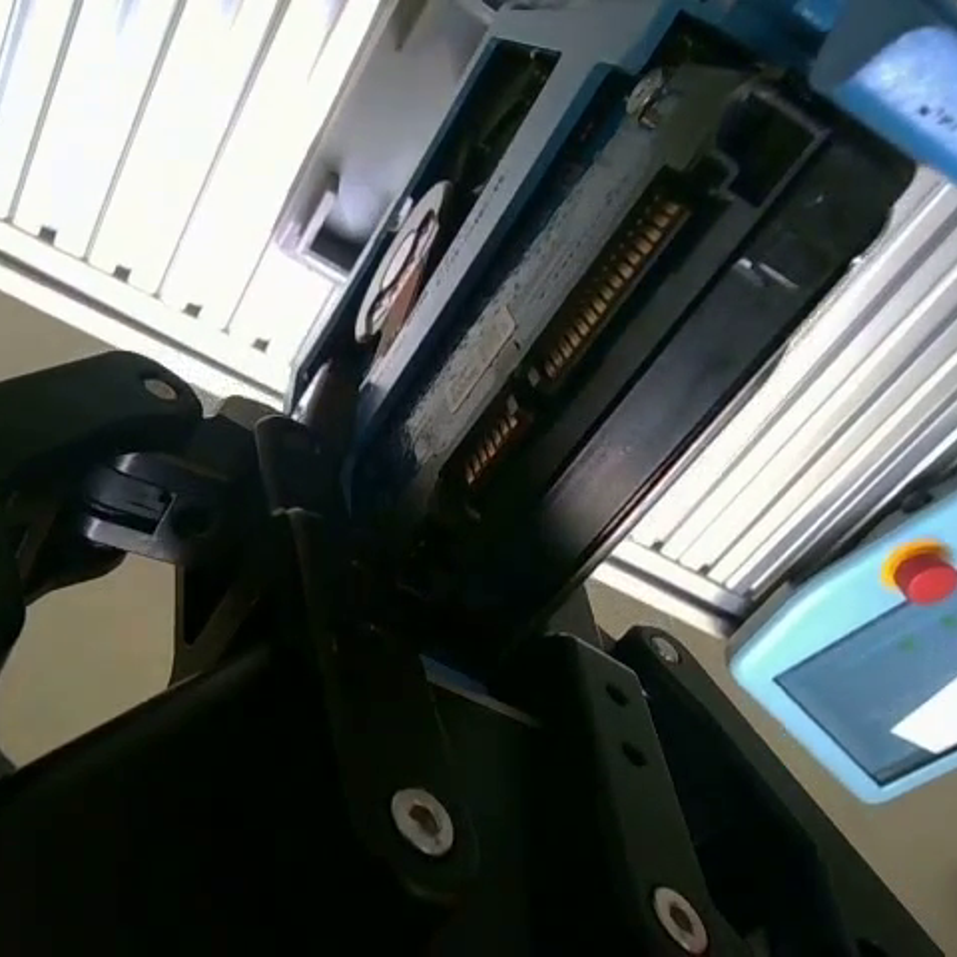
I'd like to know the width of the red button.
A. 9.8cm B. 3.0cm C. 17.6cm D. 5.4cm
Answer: B. 3.0cm
